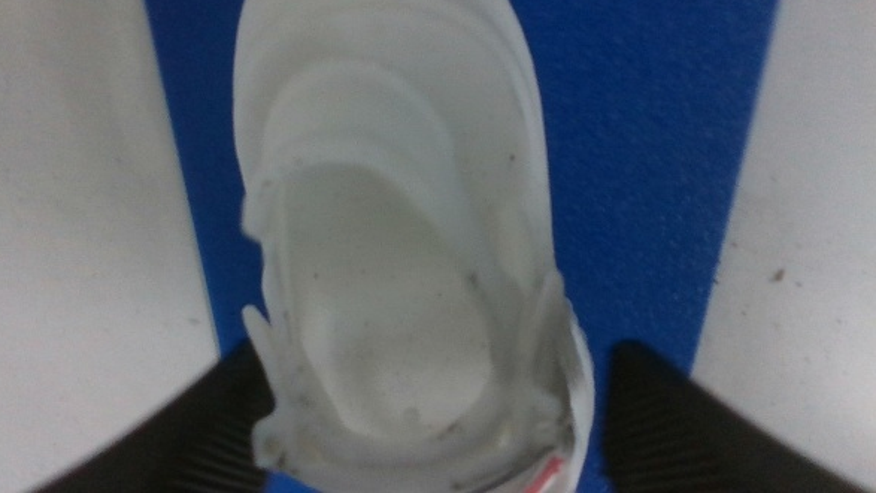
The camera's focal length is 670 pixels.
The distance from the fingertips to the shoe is 3 centimetres.
